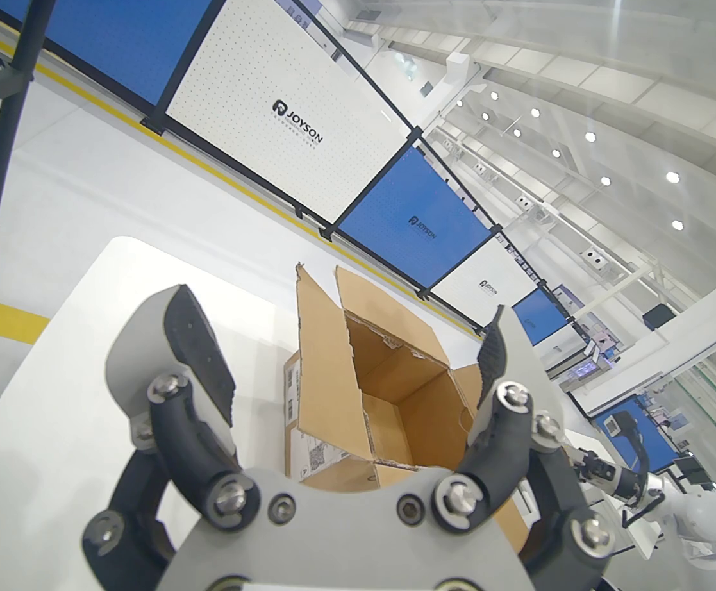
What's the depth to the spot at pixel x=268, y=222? 7.1 feet
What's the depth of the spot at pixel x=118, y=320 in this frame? 1.2 feet
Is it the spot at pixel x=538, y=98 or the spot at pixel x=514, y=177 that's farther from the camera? The spot at pixel x=514, y=177
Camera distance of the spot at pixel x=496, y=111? 25.0 feet
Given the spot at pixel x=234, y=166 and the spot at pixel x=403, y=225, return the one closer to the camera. The spot at pixel x=234, y=166
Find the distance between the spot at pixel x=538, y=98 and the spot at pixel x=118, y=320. 27.7 feet
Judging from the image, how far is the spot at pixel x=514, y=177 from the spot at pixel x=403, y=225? 20.7 feet
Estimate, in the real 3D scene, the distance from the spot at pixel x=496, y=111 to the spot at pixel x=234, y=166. 25.8 feet
